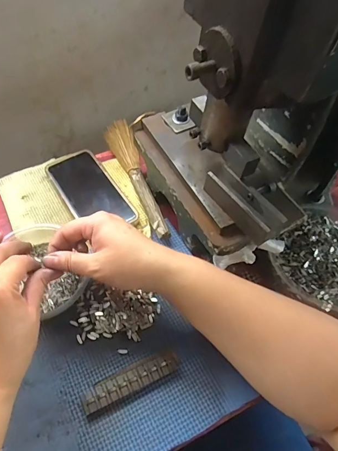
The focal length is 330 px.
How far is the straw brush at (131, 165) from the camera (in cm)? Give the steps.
Opposite edges: (117, 120), (158, 237)
True size across the view ~ 18.0 cm
Size in the image = sqrt((158 - 117)**2 + (237 - 120)**2) = 124 px
Depth = focal length * true size / size in the image = 330 * 18.0 / 124 = 47.9 cm
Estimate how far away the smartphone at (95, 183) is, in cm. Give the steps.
Opposite edges: (78, 151), (133, 224)
True size across the view ~ 12.8 cm
Size in the image = sqrt((133 - 78)**2 + (224 - 151)**2) = 91 px
Depth = focal length * true size / size in the image = 330 * 12.8 / 91 = 46.4 cm
